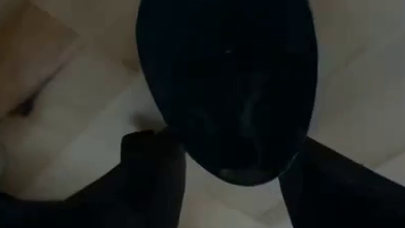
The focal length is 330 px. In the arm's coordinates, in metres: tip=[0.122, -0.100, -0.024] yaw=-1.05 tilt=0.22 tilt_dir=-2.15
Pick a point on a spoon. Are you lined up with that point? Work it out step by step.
Spoon: pixel (226, 72)
Going straight down, the gripper lands at: (237, 142)
Gap right in the picture ≈ -0.008 m
Gap up in the picture ≈ 0.037 m
Picture right, in the arm's axes = (cos(yaw), sin(yaw)) = (cos(-1.05), sin(-1.05)) = (0.498, -0.867)
Picture up, in the arm's axes = (-sin(yaw), cos(yaw)) = (0.867, 0.498)
Move = gap right × picture right + gap up × picture up = -0.008 × (0.498, -0.867) + 0.037 × (0.867, 0.498) = (0.028, 0.025) m
New position = tip + move = (0.122, -0.100) + (0.028, 0.025) = (0.150, -0.075) m
Distance to move = √(0.028² + 0.025²) = 0.038 m
Lined up (within 0.02 m)? 0.038 ≥ 0.02, so no
